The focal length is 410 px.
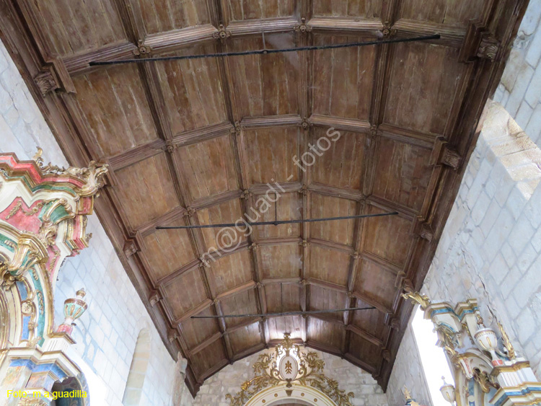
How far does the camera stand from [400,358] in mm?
9602

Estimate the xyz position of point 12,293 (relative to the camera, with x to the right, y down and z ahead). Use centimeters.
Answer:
(-243, 85, 383)

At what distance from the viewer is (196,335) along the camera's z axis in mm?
10617

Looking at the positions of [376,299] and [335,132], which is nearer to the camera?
[335,132]

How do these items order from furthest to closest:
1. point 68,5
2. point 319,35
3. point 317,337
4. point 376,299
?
1. point 317,337
2. point 376,299
3. point 319,35
4. point 68,5

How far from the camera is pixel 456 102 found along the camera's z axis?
18.4 feet

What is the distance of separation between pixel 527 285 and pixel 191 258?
6304 mm

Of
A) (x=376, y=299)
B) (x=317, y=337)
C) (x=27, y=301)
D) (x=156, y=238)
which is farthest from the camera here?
(x=317, y=337)

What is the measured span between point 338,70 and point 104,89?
361 centimetres

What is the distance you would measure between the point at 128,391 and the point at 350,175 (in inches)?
224

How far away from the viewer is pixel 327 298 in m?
10.8

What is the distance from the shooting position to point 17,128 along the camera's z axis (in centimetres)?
457

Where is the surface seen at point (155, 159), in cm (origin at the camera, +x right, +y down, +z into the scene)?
(-199, -75, 705)

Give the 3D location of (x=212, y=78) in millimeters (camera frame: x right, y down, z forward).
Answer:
(-950, -2041, 6656)

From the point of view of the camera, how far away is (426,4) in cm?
529

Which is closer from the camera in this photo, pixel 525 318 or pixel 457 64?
pixel 525 318

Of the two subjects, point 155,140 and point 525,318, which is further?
point 155,140

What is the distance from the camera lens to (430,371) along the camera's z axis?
7.72m

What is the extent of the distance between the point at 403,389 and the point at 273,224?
16.1 feet

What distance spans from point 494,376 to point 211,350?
8795 mm

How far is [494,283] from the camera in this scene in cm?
506

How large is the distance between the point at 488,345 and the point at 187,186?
17.9ft

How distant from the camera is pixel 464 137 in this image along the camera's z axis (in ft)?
18.7
